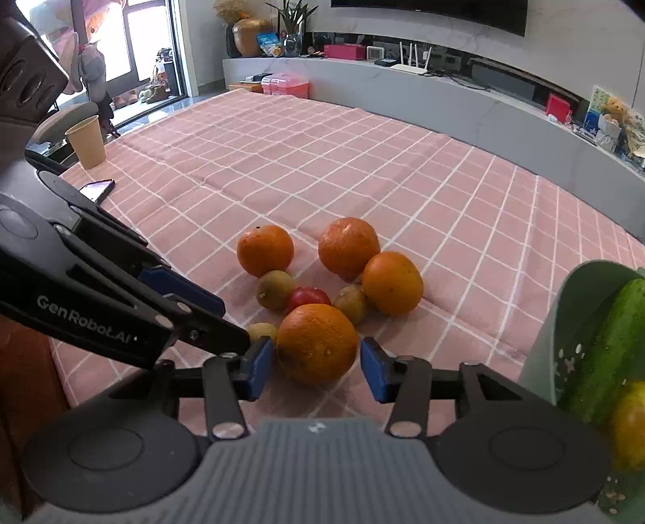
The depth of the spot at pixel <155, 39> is 2300 millimetres.
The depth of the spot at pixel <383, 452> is 47 millimetres.
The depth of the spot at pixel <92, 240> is 125 millimetres.
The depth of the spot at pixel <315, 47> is 1788 millimetres.
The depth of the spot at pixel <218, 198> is 317 millimetres.
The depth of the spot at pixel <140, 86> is 2610 millimetres.
